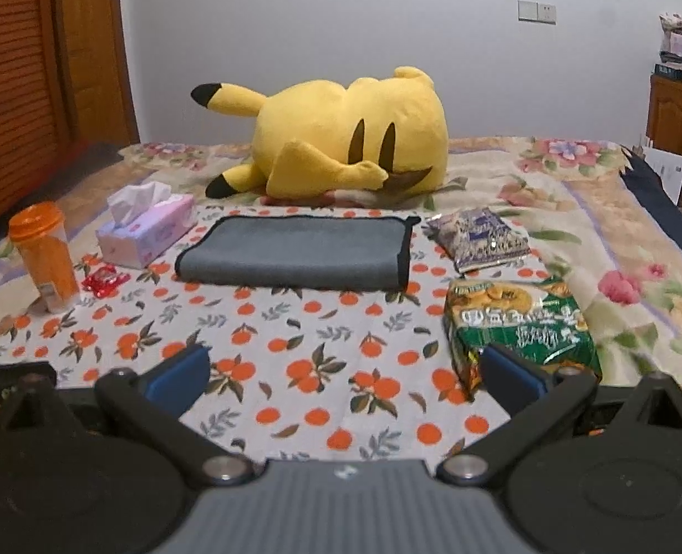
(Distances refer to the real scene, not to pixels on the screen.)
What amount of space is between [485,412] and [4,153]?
1101 mm

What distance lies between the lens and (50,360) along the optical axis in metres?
0.39

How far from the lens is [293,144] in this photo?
65.7cm

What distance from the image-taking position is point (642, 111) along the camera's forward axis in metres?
1.42

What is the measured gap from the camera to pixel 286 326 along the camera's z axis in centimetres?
44.2

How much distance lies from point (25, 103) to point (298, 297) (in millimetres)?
927

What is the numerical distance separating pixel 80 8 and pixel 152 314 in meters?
1.82

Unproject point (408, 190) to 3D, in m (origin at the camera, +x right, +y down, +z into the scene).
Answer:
(0.127, -0.162, 0.754)

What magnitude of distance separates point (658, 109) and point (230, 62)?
200.6cm

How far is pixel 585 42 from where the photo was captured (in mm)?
1334

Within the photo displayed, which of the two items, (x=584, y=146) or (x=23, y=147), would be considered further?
(x=584, y=146)

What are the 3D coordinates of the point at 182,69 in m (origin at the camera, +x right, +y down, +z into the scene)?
(-0.799, -1.022, 1.747)

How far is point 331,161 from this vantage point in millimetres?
684

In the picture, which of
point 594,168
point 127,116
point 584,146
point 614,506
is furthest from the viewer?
point 127,116

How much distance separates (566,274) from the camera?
50.3 centimetres

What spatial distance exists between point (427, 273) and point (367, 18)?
1.46m

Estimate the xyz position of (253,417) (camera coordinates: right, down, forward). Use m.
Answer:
(-0.075, 0.122, 0.336)

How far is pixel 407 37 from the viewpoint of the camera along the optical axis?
1.51 m

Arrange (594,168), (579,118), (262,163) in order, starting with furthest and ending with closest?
(579,118) > (594,168) > (262,163)

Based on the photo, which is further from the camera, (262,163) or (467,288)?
(262,163)

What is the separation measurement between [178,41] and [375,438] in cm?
204.2

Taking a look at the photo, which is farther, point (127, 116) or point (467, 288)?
point (127, 116)

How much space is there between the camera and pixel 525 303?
0.39 metres
